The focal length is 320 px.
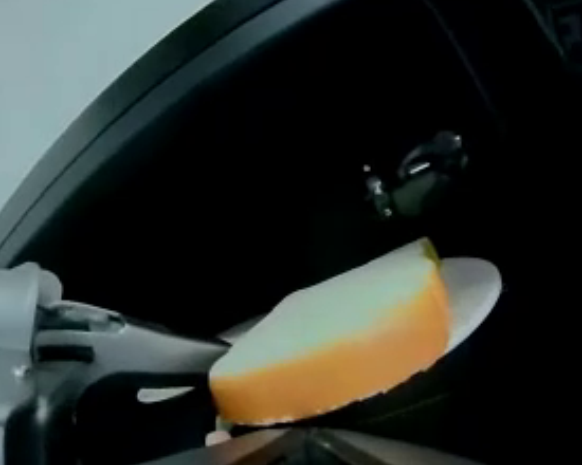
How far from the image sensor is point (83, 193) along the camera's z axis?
0.527ft

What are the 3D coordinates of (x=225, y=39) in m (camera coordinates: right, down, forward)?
(-0.028, -0.083, 0.129)

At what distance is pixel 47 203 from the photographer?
165 millimetres

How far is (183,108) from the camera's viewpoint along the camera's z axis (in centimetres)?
14.0

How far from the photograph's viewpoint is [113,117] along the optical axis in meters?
0.147

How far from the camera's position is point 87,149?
153 millimetres

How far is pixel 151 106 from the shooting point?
0.141 metres

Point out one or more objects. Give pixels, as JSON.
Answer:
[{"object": "yellow-orange slice", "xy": [333, 339]}, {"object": "white plate", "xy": [483, 294]}]

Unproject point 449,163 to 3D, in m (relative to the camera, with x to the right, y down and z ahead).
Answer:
(0.077, -0.036, 0.148)

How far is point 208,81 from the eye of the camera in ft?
0.440

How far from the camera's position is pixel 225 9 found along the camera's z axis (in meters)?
0.127
